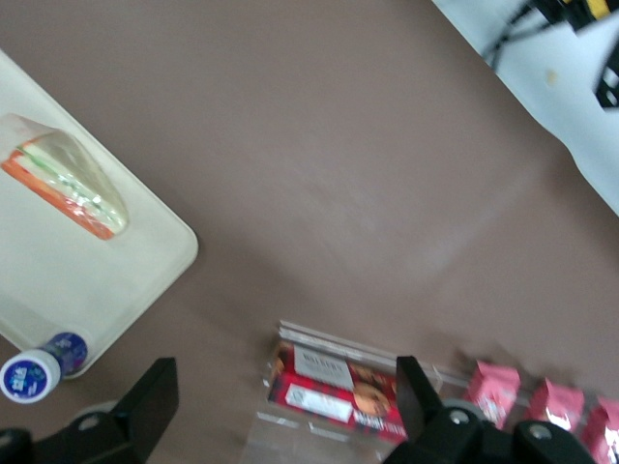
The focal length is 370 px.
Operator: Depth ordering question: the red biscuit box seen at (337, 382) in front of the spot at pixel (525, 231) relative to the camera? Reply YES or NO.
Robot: YES
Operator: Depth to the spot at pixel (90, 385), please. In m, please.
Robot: Estimated at 0.498 m.
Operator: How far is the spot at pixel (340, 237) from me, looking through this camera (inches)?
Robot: I'd say 20.1 in.
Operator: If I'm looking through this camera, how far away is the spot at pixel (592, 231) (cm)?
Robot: Looks like 53.9 cm.
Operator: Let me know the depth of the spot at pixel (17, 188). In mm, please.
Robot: Looks like 472 mm.
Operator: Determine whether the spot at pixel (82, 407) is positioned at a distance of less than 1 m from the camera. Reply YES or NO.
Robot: YES
